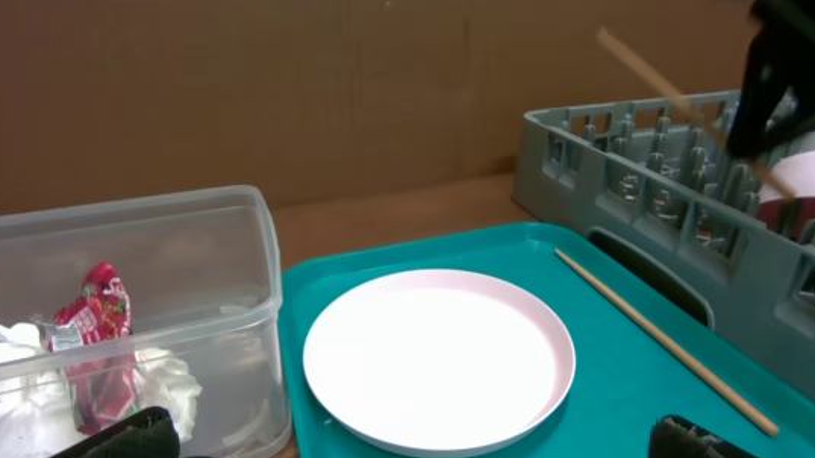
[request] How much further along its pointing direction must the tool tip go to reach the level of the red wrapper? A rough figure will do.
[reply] Approximately 21 centimeters
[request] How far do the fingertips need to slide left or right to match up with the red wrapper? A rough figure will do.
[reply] 22 centimeters to the left
